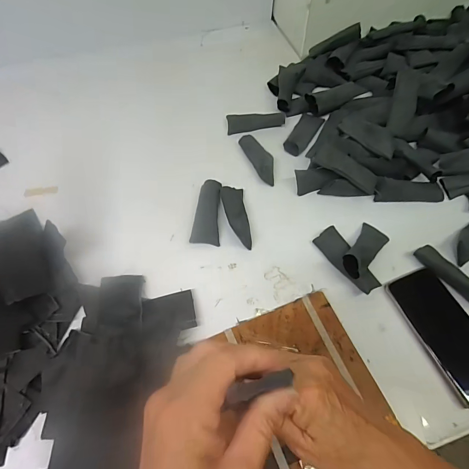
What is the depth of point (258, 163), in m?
0.529
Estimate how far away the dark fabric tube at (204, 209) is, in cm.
48.5
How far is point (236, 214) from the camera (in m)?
0.469
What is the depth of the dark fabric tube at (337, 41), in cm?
64.9
